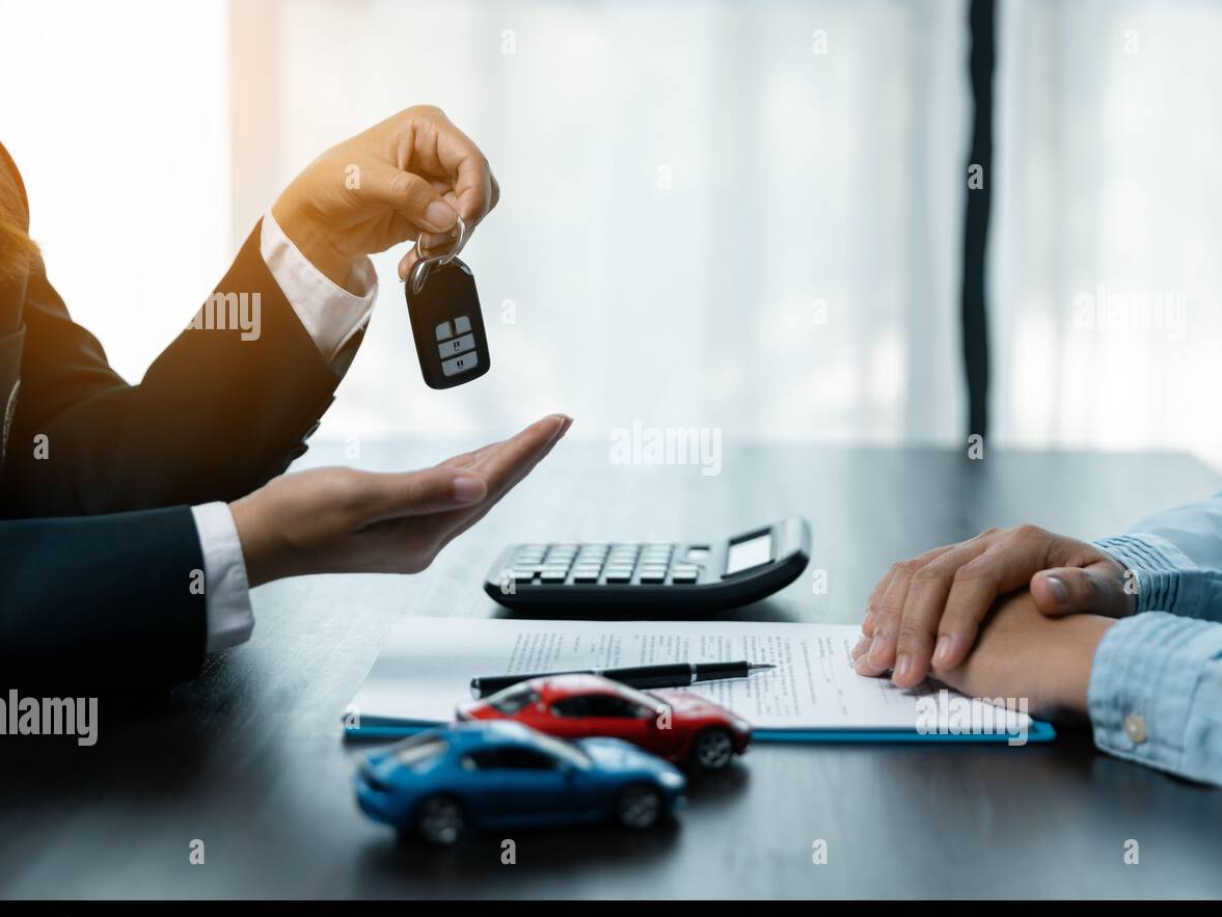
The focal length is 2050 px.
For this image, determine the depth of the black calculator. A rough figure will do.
about 103 centimeters
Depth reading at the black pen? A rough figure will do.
about 87 centimeters
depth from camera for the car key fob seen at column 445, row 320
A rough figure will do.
about 101 centimeters
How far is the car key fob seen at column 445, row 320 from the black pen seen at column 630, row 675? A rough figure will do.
about 23 centimeters
